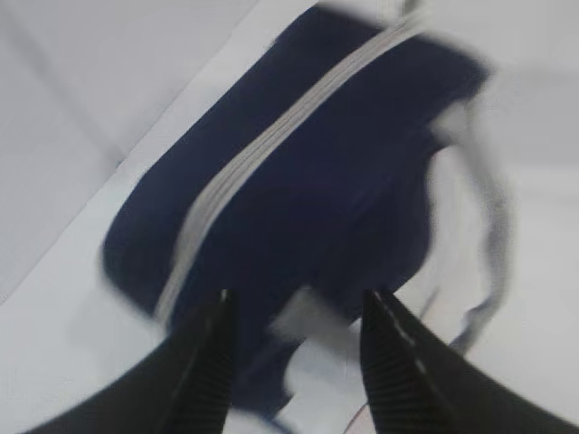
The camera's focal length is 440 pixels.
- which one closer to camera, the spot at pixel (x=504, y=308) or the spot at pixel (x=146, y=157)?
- The spot at pixel (x=504, y=308).
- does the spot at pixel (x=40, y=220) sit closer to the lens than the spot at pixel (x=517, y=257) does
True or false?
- false
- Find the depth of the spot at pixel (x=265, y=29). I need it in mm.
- About 630 millimetres.
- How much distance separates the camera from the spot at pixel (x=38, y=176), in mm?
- Its depth is about 447 millimetres.
